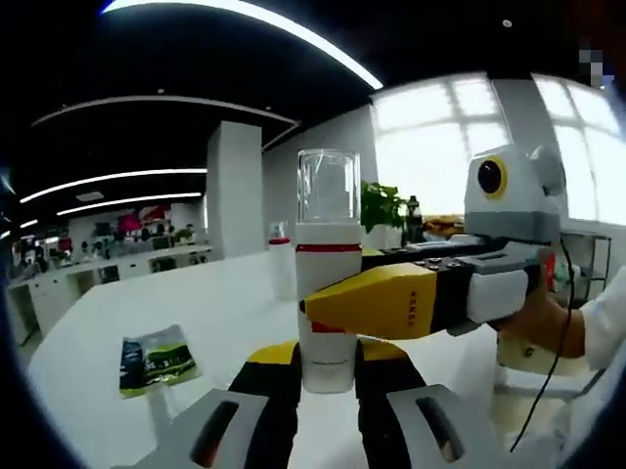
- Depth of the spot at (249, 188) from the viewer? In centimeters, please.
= 278.4
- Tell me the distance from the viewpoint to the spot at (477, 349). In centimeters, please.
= 18.1
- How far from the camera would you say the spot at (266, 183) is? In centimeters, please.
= 382.5
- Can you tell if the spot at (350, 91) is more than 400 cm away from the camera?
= Nope.
